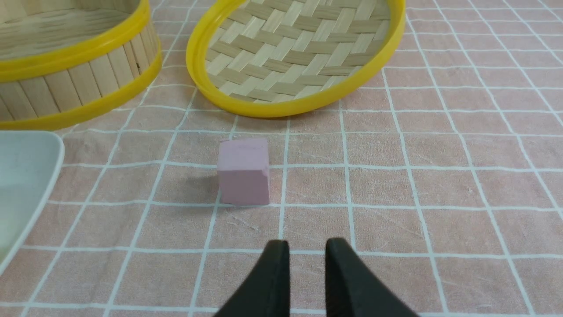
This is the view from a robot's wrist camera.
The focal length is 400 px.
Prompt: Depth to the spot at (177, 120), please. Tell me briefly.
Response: Looks like 37.5 cm.

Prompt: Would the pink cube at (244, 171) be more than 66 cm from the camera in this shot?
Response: No.

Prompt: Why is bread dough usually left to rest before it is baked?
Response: So it can rise

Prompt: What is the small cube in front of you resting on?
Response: The cube is resting on a pinkish surface with a pale grid of lines.

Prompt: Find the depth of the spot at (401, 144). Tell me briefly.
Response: Its depth is about 34.3 cm.

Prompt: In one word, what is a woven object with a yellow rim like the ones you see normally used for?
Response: Storage

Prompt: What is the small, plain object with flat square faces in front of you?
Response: A pinkish-purple cube

